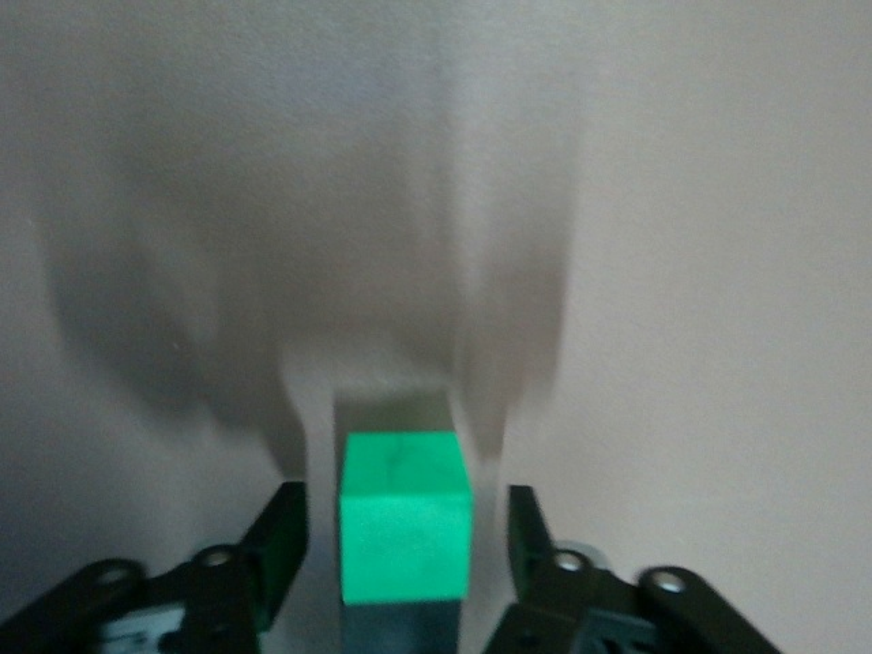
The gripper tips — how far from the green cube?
3.8 centimeters.
